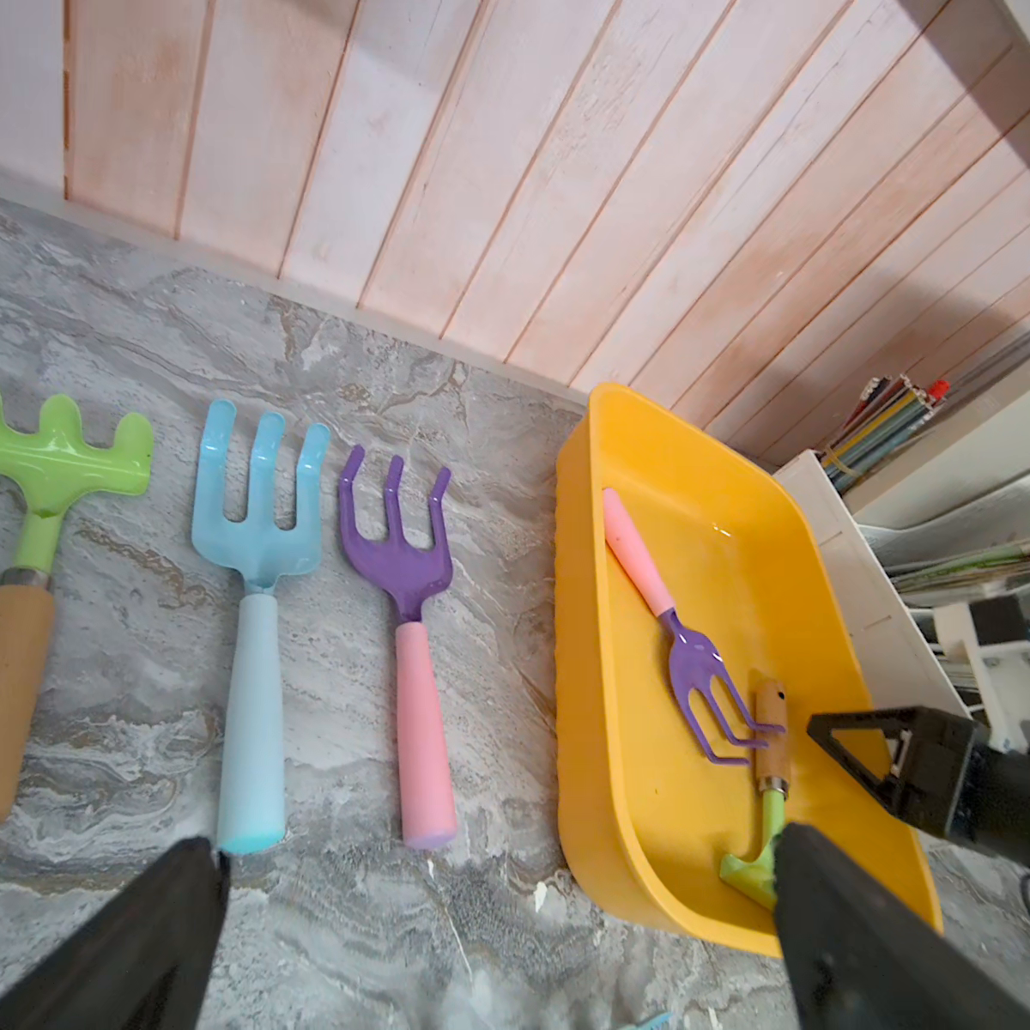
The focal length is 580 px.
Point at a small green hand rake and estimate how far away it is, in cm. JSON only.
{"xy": [55, 466], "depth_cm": 26.2}
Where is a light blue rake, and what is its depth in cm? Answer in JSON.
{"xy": [266, 552], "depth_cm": 29.9}
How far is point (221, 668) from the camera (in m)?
0.267
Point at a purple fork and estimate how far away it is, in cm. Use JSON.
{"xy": [403, 570], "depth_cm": 33.9}
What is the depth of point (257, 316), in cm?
38.9
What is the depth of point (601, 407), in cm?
43.2
